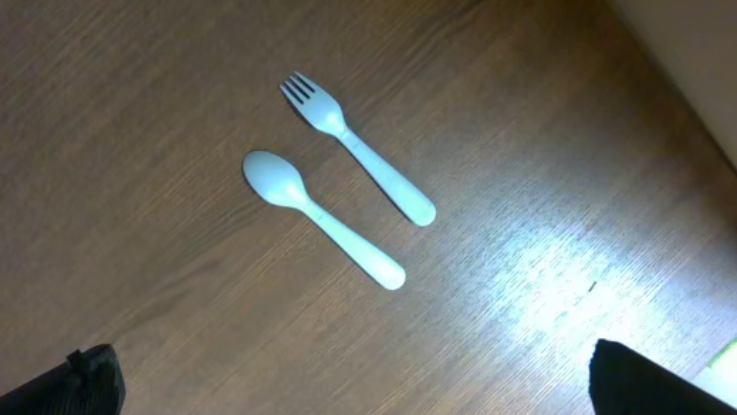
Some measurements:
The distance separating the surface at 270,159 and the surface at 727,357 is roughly 45.7 centimetres.
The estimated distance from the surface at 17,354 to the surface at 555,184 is 45.3 centimetres.
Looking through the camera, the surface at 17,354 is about 34.0 centimetres away.
